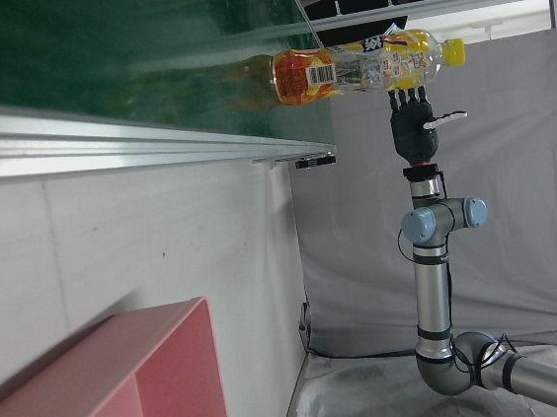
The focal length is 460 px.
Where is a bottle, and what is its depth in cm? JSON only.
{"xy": [403, 59], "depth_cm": 58.3}
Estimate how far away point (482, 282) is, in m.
1.51
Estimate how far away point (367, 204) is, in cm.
154.5
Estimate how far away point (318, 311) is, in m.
1.62
